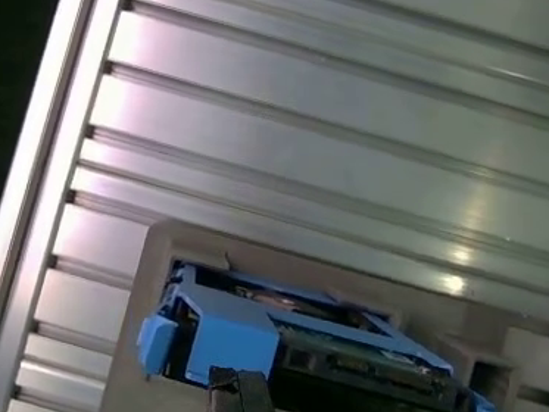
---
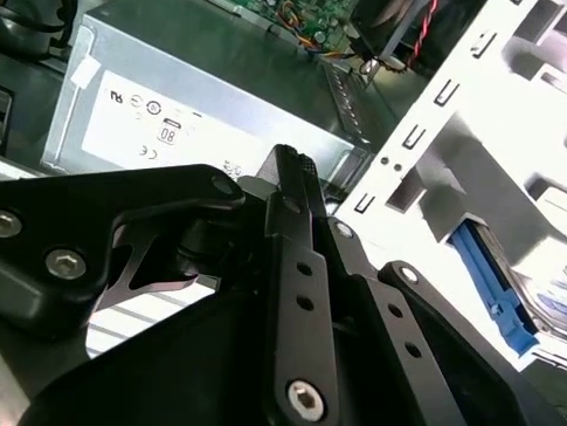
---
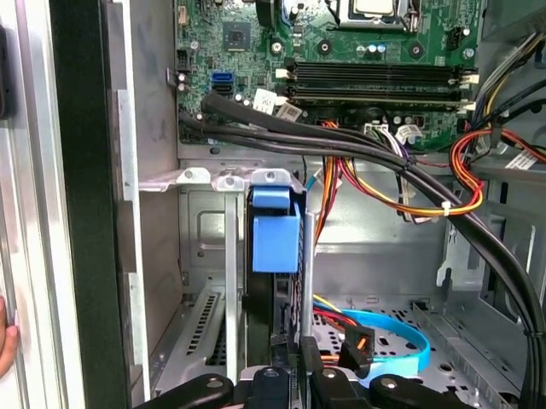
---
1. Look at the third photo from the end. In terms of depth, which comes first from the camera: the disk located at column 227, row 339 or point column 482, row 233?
the disk located at column 227, row 339
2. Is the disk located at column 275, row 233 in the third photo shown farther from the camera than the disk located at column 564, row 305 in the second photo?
no
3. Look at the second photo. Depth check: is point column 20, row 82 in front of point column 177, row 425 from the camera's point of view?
no
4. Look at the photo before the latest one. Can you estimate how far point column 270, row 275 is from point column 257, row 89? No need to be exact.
~6 in
